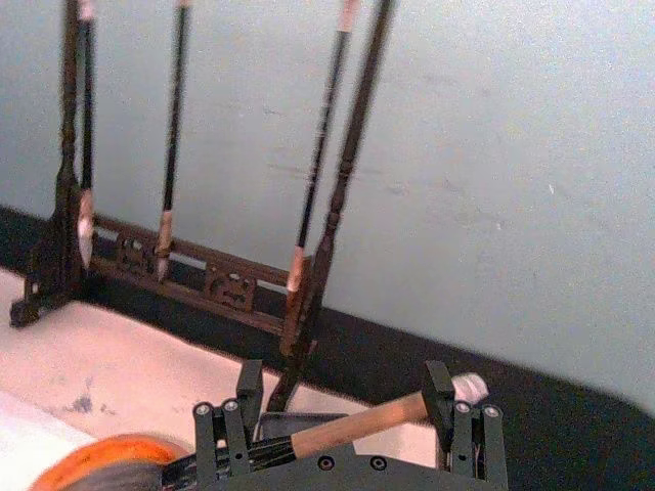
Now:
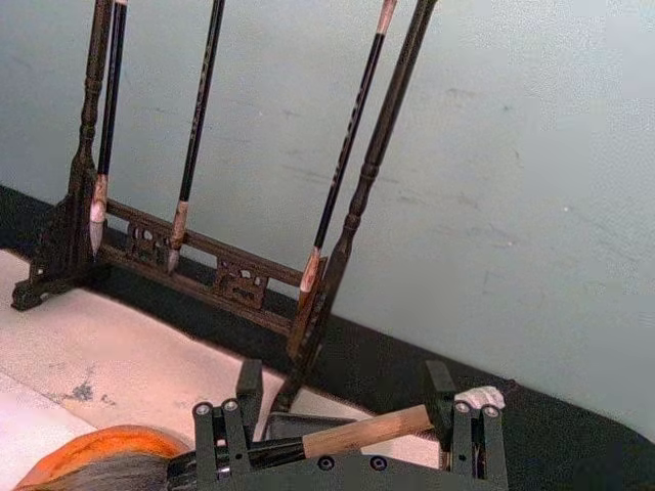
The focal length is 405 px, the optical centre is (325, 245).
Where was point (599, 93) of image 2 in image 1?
[575, 70]
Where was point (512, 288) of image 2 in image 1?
[502, 271]
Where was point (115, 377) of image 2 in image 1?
[113, 388]
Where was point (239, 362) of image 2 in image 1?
[237, 363]
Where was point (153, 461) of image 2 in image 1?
[148, 469]
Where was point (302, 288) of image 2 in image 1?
[289, 288]
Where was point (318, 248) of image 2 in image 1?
[302, 247]
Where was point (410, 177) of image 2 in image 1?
[394, 167]
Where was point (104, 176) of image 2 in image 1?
[89, 190]
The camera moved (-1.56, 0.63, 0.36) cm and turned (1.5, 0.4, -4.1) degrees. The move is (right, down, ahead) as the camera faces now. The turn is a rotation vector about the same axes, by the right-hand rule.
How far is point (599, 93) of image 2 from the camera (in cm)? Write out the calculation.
In image 1: (575, 70)
Lens distortion: small
Corrected for the turn = (575, 70) rotated by (-1.5, -0.4, 4.1) degrees = (580, 101)
Parallax in x = 580 - 599 = -19 px
Pixels from centre = 580 - 325 = 255 px
Depth = (focal length * move right - pixels from centre * move ahead) / parallax = (405 * (-1.56) - 255 * 0.36) / (-19) = (-631.8 - 91.8) / (-19) = -723.6 / (-19) = 38.1 cm
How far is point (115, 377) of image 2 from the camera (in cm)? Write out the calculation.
In image 1: (113, 388)
Lens distortion: small
Corrected for the turn = (113, 388) rotated by (-1.5, -0.4, 4.1) degrees = (97, 385)
Parallax in x = 97 - 115 = -18 px
Pixels from centre = 97 - 325 = -228 px
Depth = (focal length * move right - pixels from centre * move ahead) / parallax = (405 * (-1.56) - (-228) * 0.36) / (-18) = (-631.8 - (-82.08)) / (-18) = -549.72 / (-18) = 30.5 cm
